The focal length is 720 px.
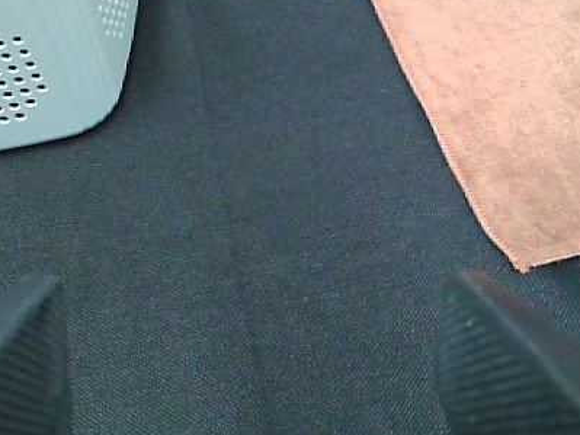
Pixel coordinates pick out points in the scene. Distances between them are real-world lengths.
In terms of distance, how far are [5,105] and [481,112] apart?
0.30 m

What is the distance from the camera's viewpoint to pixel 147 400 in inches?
14.59

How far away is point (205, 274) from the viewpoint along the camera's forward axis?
1.338 feet

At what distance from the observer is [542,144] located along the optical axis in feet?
1.46

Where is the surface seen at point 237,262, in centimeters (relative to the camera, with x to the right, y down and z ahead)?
(-3.0, 2.5, 41.1)

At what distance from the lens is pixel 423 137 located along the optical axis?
45.4cm

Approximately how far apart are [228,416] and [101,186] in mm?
167

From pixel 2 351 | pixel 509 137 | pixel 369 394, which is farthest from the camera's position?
pixel 509 137

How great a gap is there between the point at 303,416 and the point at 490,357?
27.1 cm

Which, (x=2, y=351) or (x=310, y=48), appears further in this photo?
(x=310, y=48)

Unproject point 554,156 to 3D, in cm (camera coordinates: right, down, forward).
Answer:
(15.8, -3.7, 44.1)

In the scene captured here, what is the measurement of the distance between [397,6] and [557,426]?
1.549ft

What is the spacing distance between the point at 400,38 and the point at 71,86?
0.23 metres

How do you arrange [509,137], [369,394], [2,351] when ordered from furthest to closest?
[509,137]
[369,394]
[2,351]

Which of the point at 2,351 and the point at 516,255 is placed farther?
the point at 516,255

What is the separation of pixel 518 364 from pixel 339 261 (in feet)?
1.02

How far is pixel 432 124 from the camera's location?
0.46 metres

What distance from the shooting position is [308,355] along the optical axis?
379mm

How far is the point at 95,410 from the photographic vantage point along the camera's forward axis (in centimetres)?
36.9

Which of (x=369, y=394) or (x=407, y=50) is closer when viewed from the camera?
(x=369, y=394)

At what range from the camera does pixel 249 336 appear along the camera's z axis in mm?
386

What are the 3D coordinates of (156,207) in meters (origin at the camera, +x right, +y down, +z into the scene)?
(-0.081, -0.006, 0.435)

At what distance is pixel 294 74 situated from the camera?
0.49 meters
